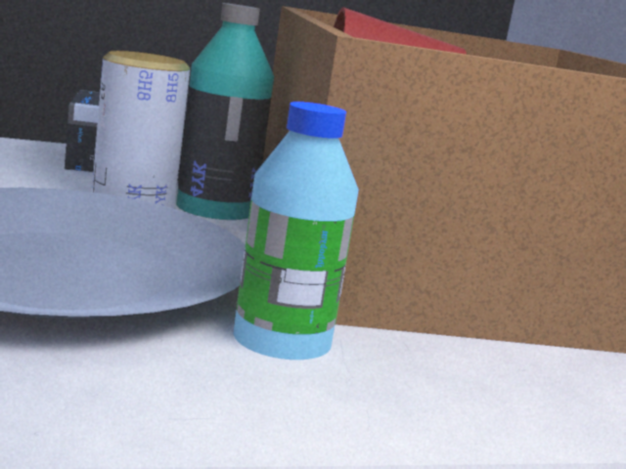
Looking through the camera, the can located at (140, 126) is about 64.7 centimeters away.
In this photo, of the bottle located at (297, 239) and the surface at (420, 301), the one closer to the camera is the bottle located at (297, 239).
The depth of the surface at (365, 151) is 49.4 centimeters.
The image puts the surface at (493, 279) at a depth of 52.7 centimeters.
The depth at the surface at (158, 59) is 66.6 centimeters.
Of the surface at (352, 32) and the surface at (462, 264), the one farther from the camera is the surface at (352, 32).
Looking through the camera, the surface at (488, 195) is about 51.0 centimeters away.
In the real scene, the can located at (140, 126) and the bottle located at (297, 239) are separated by 25.0 centimeters, point to point.
